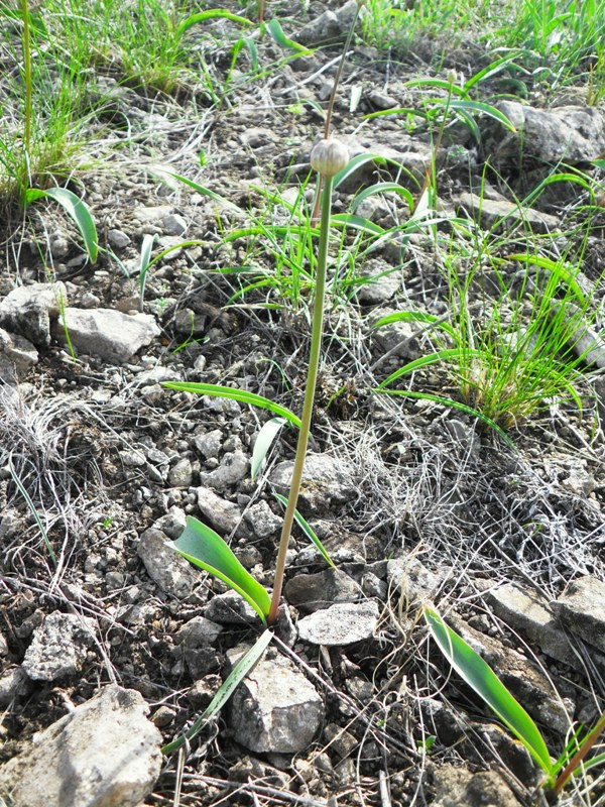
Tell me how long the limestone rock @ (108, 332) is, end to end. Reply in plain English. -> Lengthwise, the limestone rock @ (108, 332) comes in at around 10.6 centimetres.
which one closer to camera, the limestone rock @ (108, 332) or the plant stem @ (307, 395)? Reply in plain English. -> Looking at the limestone rock @ (108, 332) and the plant stem @ (307, 395), what sits nearer the lens is the plant stem.
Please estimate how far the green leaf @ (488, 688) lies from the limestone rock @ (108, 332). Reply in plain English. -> A straight line from the green leaf @ (488, 688) to the limestone rock @ (108, 332) would be 53.3 centimetres long.
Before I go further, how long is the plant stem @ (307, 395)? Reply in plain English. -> The actual length of the plant stem @ (307, 395) is close to 32.8 centimetres.
